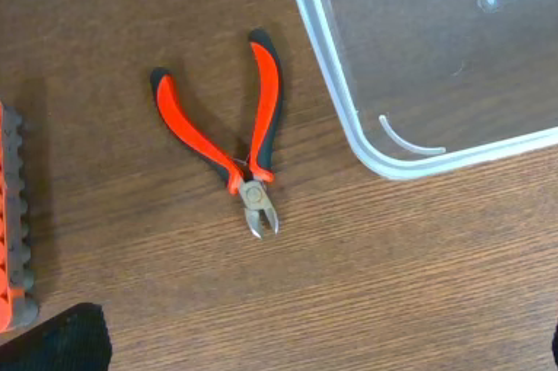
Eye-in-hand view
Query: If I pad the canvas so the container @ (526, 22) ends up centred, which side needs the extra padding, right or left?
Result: right
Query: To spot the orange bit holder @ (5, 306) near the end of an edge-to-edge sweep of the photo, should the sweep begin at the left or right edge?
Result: right
